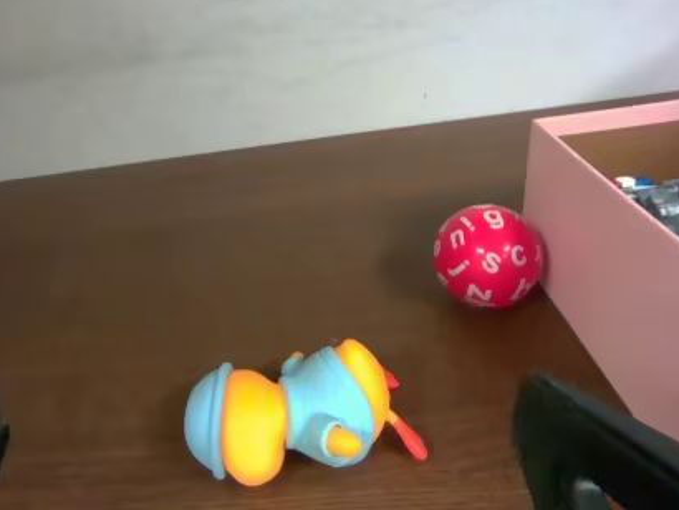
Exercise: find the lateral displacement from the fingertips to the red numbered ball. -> right 0.133 meters
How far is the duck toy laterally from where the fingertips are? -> right 0.026 meters
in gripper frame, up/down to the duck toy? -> down 0.120 meters
